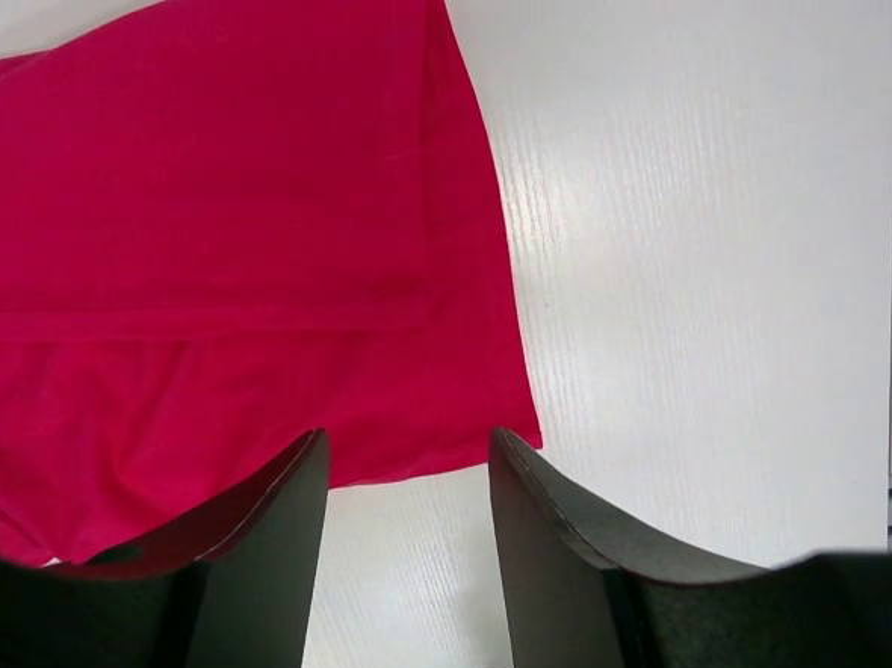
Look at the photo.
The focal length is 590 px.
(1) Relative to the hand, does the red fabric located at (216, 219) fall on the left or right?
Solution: left
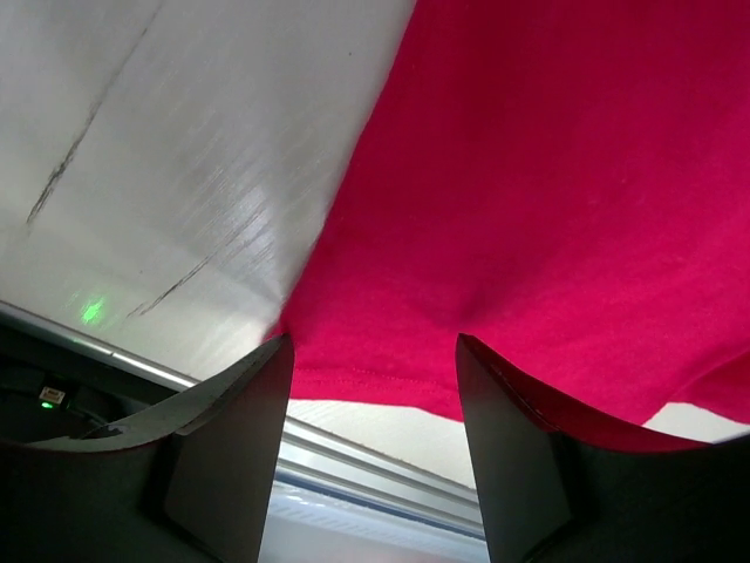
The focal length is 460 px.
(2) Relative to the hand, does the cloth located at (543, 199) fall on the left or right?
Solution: right
